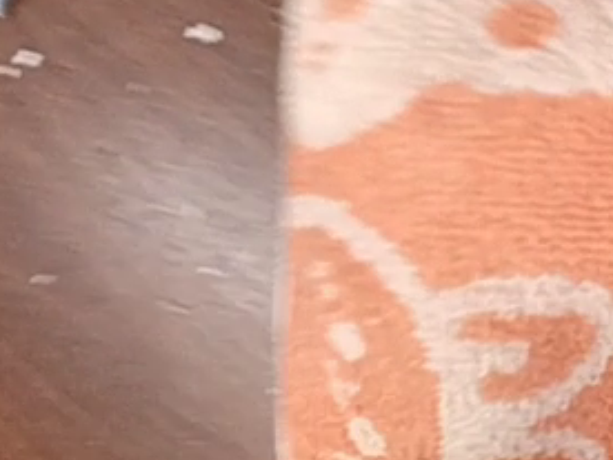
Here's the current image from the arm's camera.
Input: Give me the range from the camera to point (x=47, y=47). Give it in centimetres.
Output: 16.8
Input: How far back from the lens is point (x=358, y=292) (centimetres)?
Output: 9.5
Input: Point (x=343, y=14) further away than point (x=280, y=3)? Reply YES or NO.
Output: NO
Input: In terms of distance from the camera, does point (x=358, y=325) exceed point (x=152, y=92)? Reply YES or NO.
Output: NO
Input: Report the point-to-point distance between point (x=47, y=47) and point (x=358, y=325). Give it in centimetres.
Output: 11.2
